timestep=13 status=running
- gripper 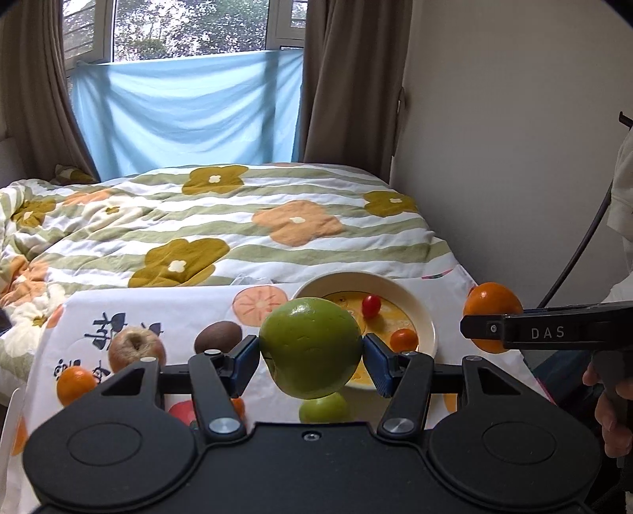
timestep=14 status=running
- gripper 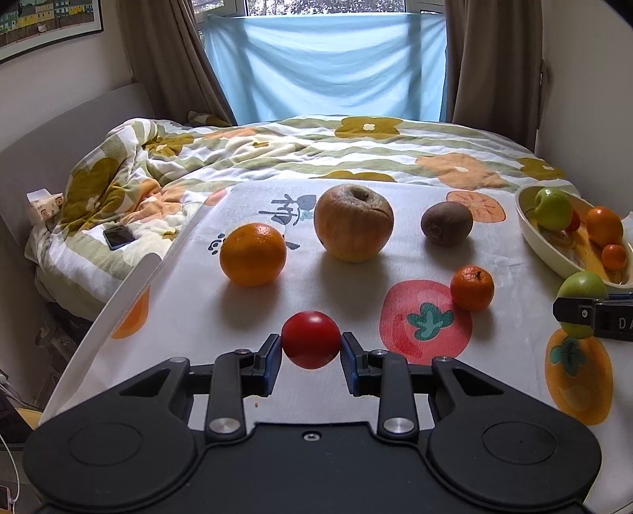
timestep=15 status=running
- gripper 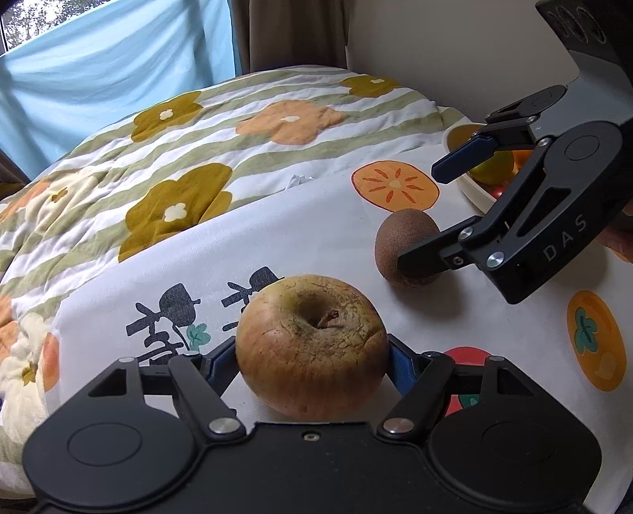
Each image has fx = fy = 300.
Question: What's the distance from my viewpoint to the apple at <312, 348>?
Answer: Around 11.0 cm.

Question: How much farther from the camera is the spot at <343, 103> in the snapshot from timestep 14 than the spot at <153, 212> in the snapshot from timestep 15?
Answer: 88.8 cm.

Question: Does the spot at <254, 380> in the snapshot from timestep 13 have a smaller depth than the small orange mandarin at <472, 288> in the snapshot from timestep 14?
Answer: No.

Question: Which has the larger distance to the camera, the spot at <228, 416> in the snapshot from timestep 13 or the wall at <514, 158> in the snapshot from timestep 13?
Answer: The wall at <514, 158> in the snapshot from timestep 13.

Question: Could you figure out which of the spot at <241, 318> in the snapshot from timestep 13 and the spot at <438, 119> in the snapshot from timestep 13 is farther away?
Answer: The spot at <438, 119> in the snapshot from timestep 13.

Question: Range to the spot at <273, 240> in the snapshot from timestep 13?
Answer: Around 87.7 cm.

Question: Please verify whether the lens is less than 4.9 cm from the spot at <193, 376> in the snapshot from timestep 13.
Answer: No.

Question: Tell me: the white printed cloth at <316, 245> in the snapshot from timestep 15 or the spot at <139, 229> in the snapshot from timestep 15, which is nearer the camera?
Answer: The white printed cloth at <316, 245> in the snapshot from timestep 15.

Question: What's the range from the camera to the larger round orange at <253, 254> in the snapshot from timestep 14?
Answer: Around 24.3 cm.

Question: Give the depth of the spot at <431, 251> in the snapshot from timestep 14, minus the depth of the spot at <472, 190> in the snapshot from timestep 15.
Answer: 5.3 cm.

